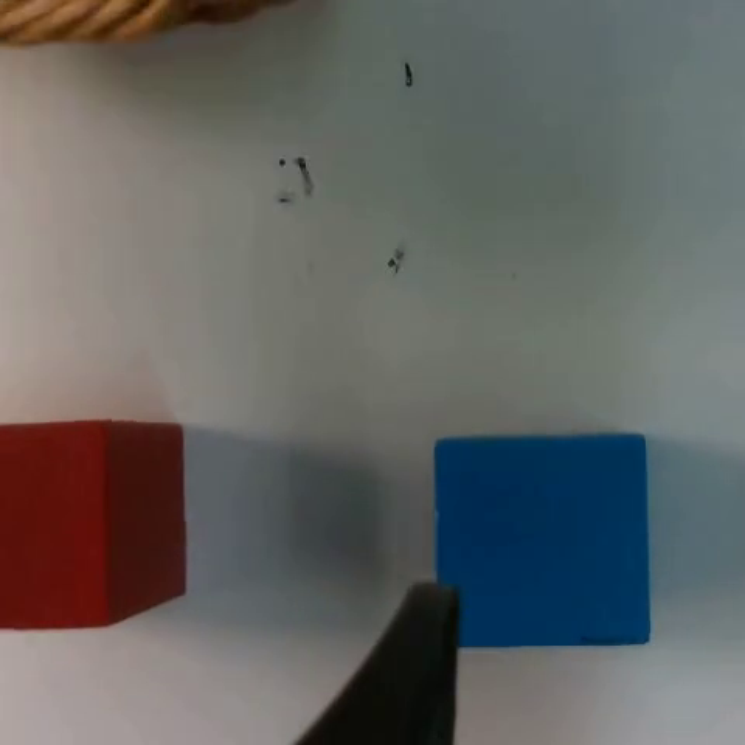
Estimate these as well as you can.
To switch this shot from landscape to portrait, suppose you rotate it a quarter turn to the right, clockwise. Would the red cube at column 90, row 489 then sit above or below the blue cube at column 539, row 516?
above
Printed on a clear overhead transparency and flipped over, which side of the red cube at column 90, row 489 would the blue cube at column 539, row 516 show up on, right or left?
left
